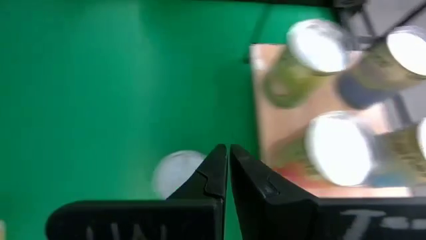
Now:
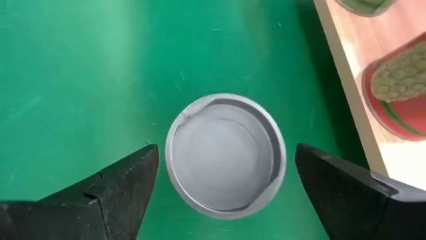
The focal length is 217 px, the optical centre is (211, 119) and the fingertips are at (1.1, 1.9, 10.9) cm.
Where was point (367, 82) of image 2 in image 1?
[270, 153]
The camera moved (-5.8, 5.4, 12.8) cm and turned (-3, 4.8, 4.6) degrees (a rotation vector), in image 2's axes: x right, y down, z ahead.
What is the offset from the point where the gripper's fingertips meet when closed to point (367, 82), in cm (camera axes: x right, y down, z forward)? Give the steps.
Same point in image 1: (270, 153)
Lens distortion: small
Corrected for the turn = (270, 153) rotated by (3, -4.8, -4.6) degrees = (253, 137)
Disparity in x = 253 - 367 = -114 px
Pixels from centre = 253 - 211 = 42 px
Depth = (focal length × move right - pixels from centre × move ahead) / disparity = (217 × (-5.8) - 42 × 12.8) / (-114) = (-1258.6 - 537.6) / (-114) = -1796.2 / (-114) = 15.8 cm
Right of the camera = (x - centre x) × depth / focal length = (367 - 211) × 15.8 / 217 = 11.4 cm
Down from the camera = (y - centre y) × depth / focal length = (82 - 119) × 15.8 / 217 = -2.7 cm
Offset = (right, down, depth) - fingertips = (11.4, -2.7, 15.8) - (1.1, 1.9, 10.9) = (10.3, -4.6, 4.9) cm
Between the fingers? no
